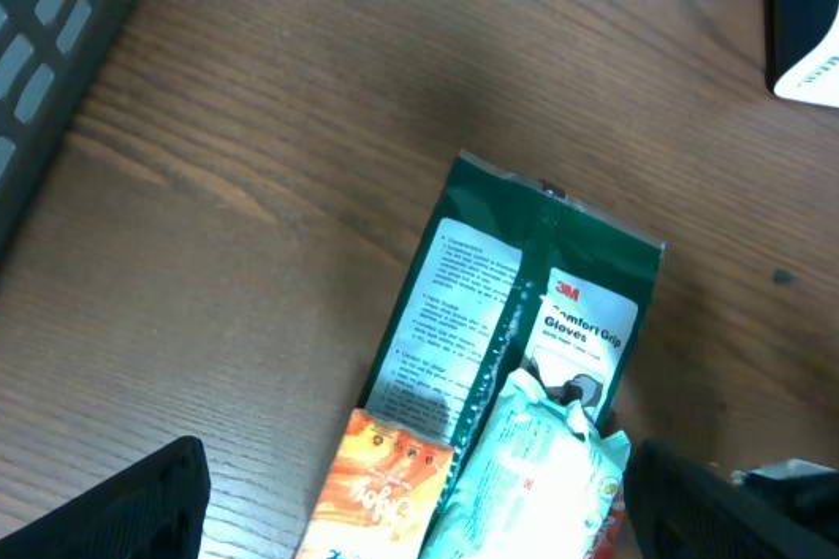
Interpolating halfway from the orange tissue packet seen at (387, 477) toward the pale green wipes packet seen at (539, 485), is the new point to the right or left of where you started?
right

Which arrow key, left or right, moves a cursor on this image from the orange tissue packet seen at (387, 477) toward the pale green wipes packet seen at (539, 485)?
right

